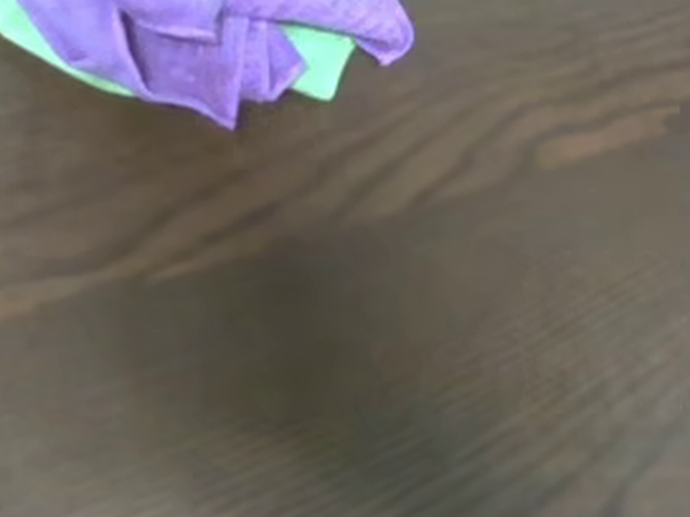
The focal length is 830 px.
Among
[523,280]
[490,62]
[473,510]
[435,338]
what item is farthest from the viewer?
[490,62]

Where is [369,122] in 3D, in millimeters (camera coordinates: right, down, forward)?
(13, -75, 453)

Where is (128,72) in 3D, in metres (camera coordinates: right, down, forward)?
(-0.101, -0.087, 0.379)

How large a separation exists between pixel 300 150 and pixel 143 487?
18.8 centimetres

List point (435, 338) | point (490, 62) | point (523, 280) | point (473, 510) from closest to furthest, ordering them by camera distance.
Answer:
point (473, 510), point (435, 338), point (523, 280), point (490, 62)

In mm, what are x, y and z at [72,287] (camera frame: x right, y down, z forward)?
(-123, 13, 372)

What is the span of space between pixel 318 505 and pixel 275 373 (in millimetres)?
60

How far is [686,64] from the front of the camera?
0.532m

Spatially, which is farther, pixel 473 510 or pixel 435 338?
pixel 435 338

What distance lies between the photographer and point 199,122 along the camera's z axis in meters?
0.430

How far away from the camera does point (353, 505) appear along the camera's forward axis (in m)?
0.349

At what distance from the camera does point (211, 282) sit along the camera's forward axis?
387 mm

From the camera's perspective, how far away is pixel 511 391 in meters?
0.390

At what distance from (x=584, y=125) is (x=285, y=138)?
0.181 meters

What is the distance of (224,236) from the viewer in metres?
0.400

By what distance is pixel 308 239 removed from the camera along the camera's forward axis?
1.342 feet

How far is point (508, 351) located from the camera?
40.0 centimetres

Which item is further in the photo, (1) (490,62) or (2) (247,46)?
(1) (490,62)

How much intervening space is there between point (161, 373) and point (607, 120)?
0.303m

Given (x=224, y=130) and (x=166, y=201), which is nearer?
(x=166, y=201)

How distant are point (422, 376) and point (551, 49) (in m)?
0.245

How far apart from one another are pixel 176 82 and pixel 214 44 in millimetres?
26

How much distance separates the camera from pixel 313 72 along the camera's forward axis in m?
0.446
